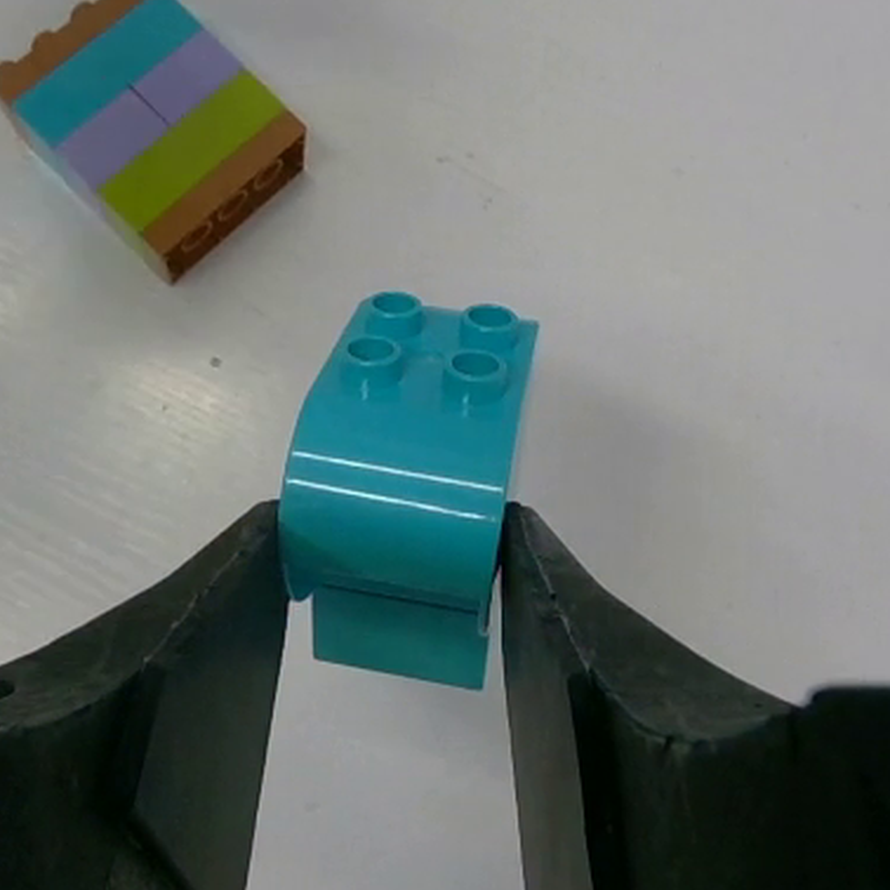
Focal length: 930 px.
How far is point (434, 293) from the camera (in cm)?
32.2
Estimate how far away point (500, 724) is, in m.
0.300
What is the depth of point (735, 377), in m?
0.334
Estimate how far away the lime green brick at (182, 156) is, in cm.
29.4
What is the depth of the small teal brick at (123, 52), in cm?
29.9
